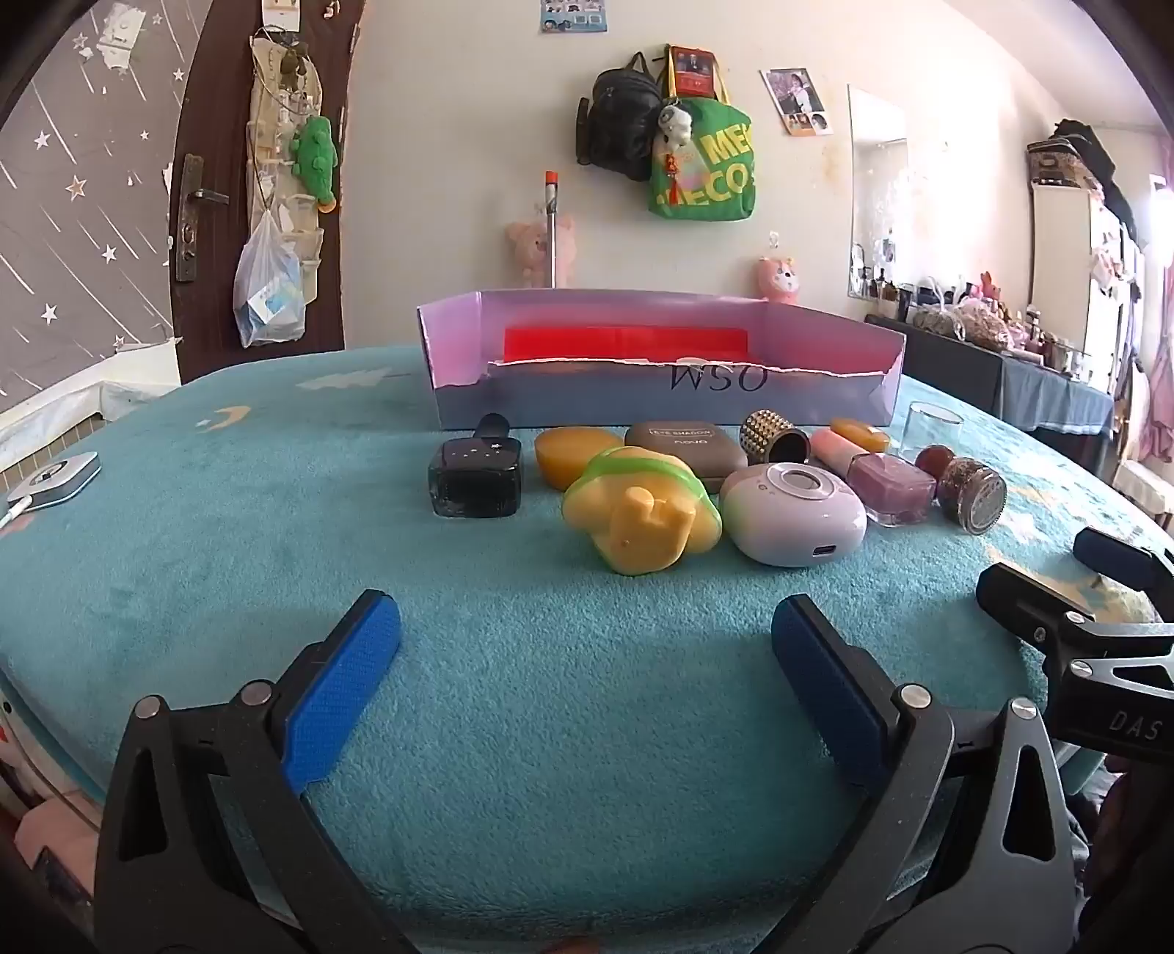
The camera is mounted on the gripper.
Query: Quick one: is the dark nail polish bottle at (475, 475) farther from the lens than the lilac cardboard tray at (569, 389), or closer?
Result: closer
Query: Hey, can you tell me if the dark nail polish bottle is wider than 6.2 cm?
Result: no
